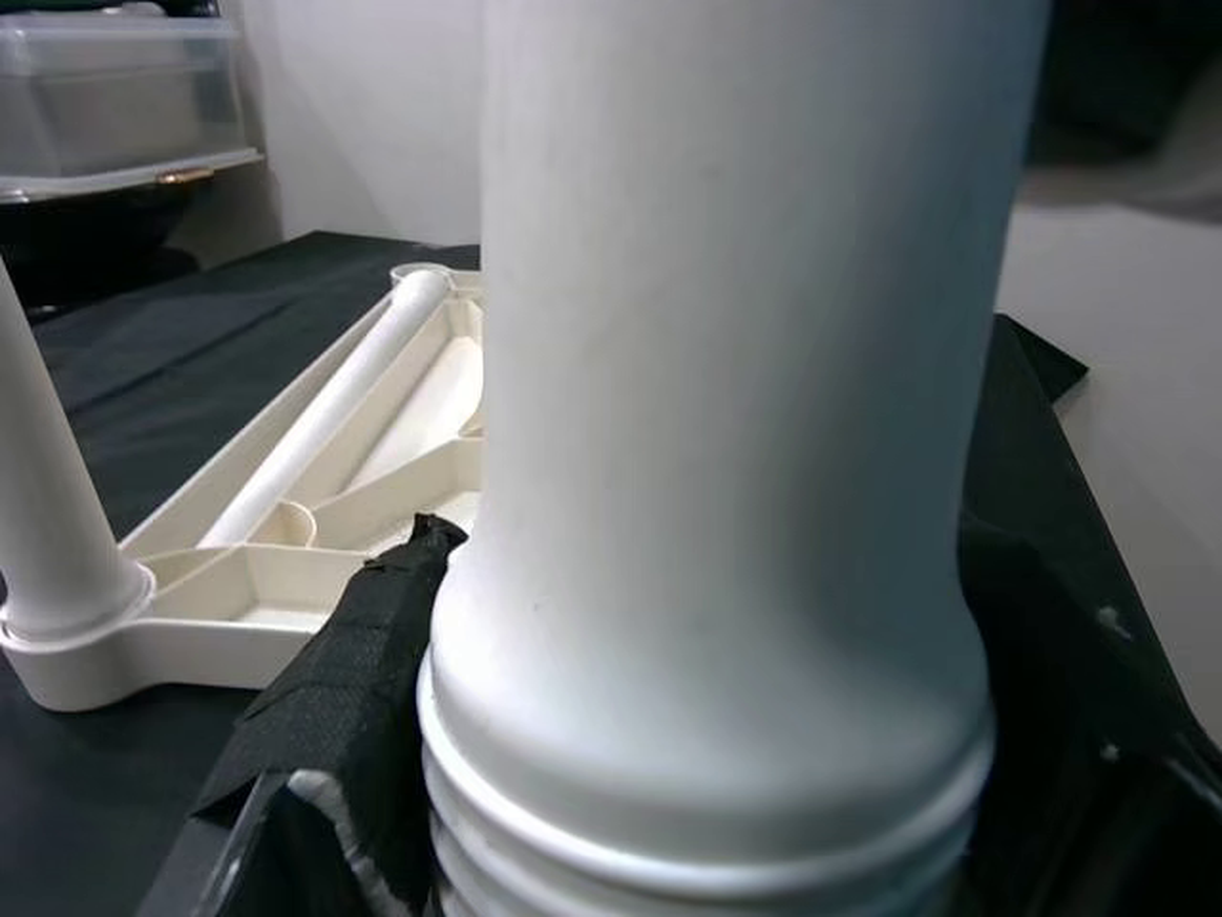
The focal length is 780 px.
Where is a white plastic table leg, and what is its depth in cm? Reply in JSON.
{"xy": [707, 686], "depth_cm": 5.6}
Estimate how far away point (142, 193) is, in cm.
77.9
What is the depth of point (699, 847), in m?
0.054
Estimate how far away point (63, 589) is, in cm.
29.0
